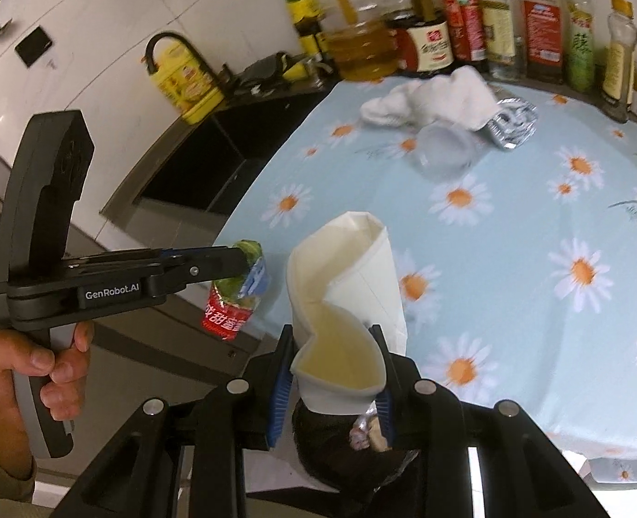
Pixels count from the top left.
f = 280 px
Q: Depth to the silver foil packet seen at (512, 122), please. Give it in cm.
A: 21.1 cm
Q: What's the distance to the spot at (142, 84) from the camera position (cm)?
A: 53.6 cm
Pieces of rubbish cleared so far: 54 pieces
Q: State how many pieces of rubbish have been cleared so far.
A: 54 pieces
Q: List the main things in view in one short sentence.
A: There are two grippers, a paper cup, a wrapper, a black bag, a sink, a daisy-patterned cover, a white cloth, a plastic cup, crumpled foil and several bottles.
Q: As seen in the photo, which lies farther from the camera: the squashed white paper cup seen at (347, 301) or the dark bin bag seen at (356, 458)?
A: the dark bin bag
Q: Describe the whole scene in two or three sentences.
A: A gripper holds a squashed white paper cup above a black bag in a kitchen, while a second hand-held gripper on the left grips a red and green wrapper. A counter with a light blue daisy-patterned cover holds a white cloth, a clear plastic cup and crumpled foil. Bottles line the back, and a dark sink sits to the left.
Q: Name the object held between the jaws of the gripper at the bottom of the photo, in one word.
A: Cup
